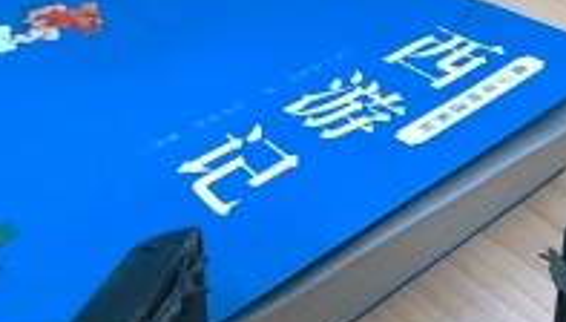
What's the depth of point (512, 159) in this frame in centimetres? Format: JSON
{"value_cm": 15.0}
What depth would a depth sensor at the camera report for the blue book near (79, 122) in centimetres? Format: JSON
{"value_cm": 16.5}
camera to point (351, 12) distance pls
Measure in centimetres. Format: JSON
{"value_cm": 19.3}
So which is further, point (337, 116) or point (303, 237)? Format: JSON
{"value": "point (337, 116)"}
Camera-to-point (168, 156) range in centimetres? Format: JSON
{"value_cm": 15.4}
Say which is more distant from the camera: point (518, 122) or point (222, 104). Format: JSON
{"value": "point (222, 104)"}
